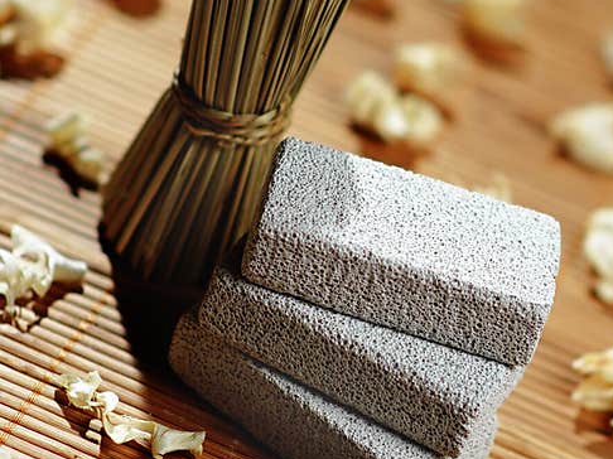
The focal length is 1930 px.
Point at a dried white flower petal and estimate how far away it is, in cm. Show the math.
Location: (126, 423)
Opposite edges: (58, 381), (198, 457)
Span in the image = sqrt((198 - 58)^2 + (457 - 381)^2) = 159 px
Physical span: about 4.3 cm
Distance = focal length * physical span / span in the image = 1930 * 4.3 / 159 = 52.2 cm
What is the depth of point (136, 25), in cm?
63.4
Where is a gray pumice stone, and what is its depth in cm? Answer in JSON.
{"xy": [323, 431], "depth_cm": 51.4}
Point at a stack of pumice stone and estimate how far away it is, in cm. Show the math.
Location: (371, 328)
Opposite edges: (242, 423), (530, 211)
Span in the image = sqrt((530 - 242)^2 + (423 - 211)^2) = 358 px
Physical span: about 9.4 cm
Distance = focal length * physical span / span in the image = 1930 * 9.4 / 358 = 50.7 cm
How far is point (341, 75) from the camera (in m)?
0.651
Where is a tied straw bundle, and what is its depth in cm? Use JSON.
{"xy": [236, 72], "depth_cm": 52.1}
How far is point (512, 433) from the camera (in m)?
0.566
